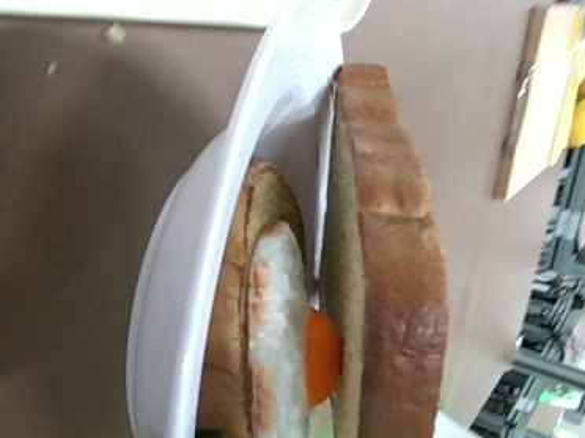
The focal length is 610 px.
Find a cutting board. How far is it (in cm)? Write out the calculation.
Pixel: (554, 57)
Endpoints: (527, 182), (566, 4)
Size in the image = √((566 − 527)² + (182 − 4)²) = 182 px
Physical size ≈ 23.8 cm
Distance = focal length × physical size ÷ size in the image = 610 × 23.8 ÷ 182 = 79.8 cm
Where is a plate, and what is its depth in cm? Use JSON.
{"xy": [162, 303], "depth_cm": 15.6}
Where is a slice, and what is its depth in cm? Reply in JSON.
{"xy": [382, 288], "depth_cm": 14.3}
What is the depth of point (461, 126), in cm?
60.6
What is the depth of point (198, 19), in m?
0.258
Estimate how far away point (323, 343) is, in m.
0.188
